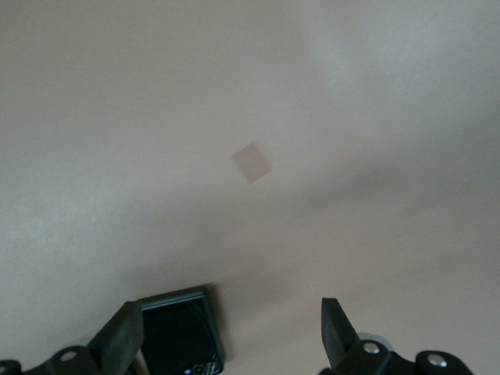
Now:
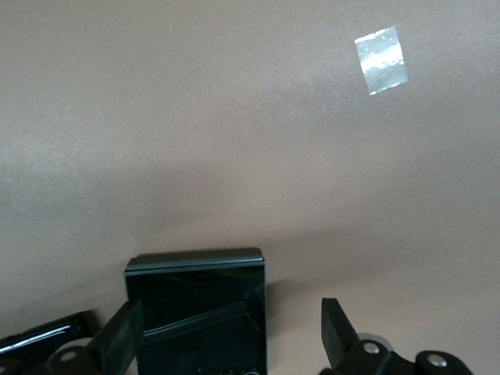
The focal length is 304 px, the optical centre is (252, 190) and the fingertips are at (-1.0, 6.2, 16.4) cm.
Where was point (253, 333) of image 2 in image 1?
[208, 337]
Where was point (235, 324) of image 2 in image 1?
[196, 333]
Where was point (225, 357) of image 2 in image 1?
[194, 354]
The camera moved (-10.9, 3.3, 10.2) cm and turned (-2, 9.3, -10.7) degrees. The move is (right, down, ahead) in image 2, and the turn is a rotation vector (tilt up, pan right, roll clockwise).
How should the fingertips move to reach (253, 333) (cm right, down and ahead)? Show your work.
Match in image 1: (208, 337)
Lens distortion: small
Corrected for the turn = (208, 337) rotated by (2, -9.3, 10.7) degrees = (131, 315)
Disparity in x = 131 - 253 = -122 px
Pixels from centre = 131 - 252 = -121 px
Depth = (focal length · move right - pixels from centre · move ahead) / disparity = (304 · (-10.9) - (-121) · 10.2) / (-122) = (-3313.6 - (-1234.2)) / (-122) = -2079.4 / (-122) = 17.0 cm
Right of the camera = (x - centre x) · depth / focal length = (253 - 252) · 17.0 / 304 = 0.1 cm
Down from the camera = (y - centre y) · depth / focal length = (333 - 190) · 17.0 / 304 = 8.0 cm
From the fingertips = (right, down, depth) - fingertips = (0.1, 8.0, 17.0) - (-1.0, 6.2, 16.4) = (1.1, 1.8, 0.6) cm
Between the fingers? no
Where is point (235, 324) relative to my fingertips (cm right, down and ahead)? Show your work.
Match in image 1: (196, 333)
Lens distortion: small
Corrected for the turn = (196, 333) rotated by (2, -9.3, 10.7) degrees = (118, 309)
Disparity in x = 118 - 235 = -117 px
Pixels from centre = 118 - 252 = -134 px
Depth = (focal length · move right - pixels from centre · move ahead) / disparity = (304 · (-10.9) - (-134) · 10.2) / (-117) = (-3313.6 - (-1366.8)) / (-117) = -1946.8 / (-117) = 16.6 cm
Right of the camera = (x - centre x) · depth / focal length = (235 - 252) · 16.6 / 304 = -0.9 cm
Down from the camera = (y - centre y) · depth / focal length = (324 - 190) · 16.6 / 304 = 7.3 cm
From the fingertips = (right, down, depth) - fingertips = (-0.9, 7.3, 16.6) - (-1.0, 6.2, 16.4) = (0.1, 1.1, 0.2) cm
Between the fingers? maybe
